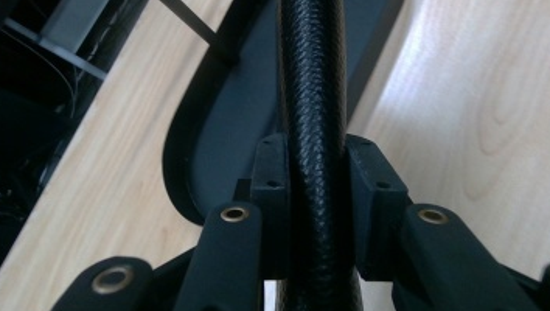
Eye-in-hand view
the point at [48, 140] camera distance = 150.5 cm.
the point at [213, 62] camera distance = 32.5 cm.
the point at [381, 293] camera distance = 20.9 cm.
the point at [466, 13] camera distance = 23.5 cm.
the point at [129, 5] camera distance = 163.1 cm.
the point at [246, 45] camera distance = 33.9 cm.
